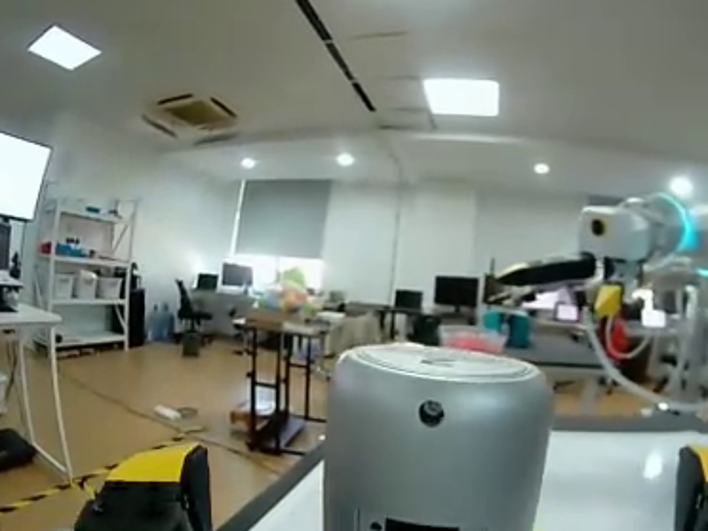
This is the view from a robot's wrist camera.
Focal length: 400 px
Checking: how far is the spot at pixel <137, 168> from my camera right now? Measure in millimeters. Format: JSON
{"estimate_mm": 4642}

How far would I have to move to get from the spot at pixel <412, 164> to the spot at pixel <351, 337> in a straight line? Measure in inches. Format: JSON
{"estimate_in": 88.0}

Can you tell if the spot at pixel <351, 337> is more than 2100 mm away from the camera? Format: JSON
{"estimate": true}

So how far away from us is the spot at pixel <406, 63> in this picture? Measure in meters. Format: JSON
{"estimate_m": 2.747}

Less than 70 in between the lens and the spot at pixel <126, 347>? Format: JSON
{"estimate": false}

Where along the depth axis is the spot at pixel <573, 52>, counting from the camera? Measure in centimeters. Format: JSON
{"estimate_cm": 213.5}

